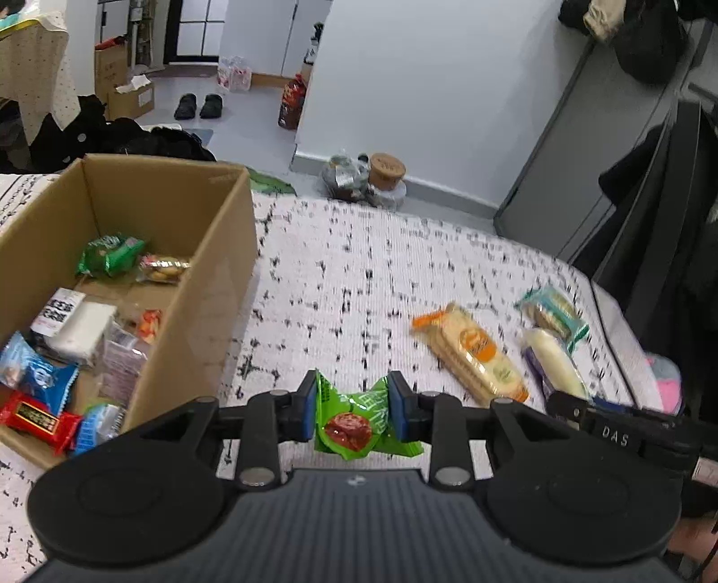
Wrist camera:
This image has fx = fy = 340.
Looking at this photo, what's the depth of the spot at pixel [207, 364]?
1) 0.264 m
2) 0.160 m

2) 0.160 m

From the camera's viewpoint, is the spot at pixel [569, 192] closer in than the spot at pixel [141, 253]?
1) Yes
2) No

2) No

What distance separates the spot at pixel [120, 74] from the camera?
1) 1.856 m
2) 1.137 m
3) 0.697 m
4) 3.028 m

2) 1.137 m

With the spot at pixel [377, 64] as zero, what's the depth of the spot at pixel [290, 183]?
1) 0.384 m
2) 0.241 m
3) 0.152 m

2) 0.241 m

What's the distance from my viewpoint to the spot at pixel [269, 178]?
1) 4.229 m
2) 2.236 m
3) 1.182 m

3) 1.182 m

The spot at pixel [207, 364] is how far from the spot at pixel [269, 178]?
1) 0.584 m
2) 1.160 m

2) 1.160 m

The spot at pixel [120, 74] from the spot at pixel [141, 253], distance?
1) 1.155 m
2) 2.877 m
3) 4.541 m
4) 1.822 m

4) 1.822 m

